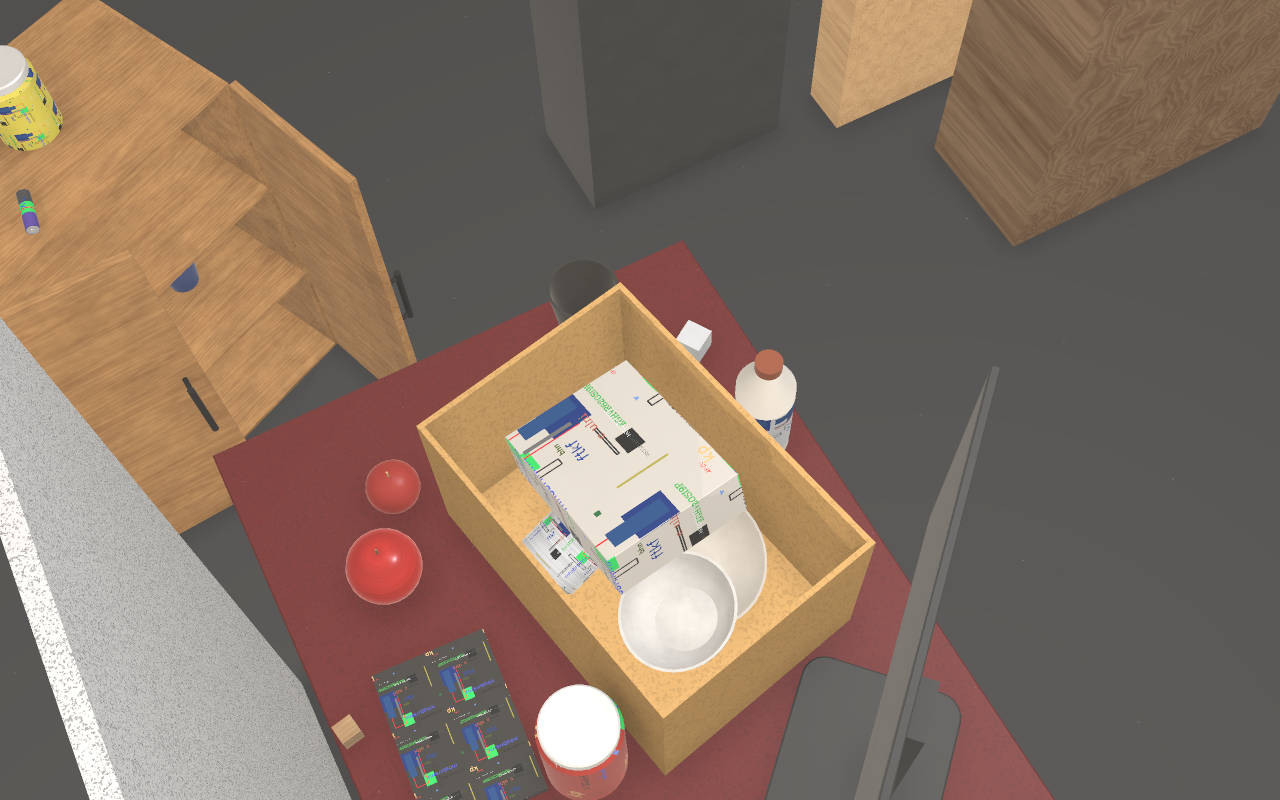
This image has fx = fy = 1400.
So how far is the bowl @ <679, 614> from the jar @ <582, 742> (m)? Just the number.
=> 0.17
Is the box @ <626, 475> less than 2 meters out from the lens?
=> yes
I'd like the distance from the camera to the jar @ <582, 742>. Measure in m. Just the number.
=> 1.31
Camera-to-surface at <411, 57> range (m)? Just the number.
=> 2.94
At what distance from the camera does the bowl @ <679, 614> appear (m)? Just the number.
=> 1.41
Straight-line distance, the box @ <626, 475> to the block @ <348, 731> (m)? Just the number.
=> 0.40
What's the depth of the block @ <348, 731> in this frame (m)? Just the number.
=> 1.44
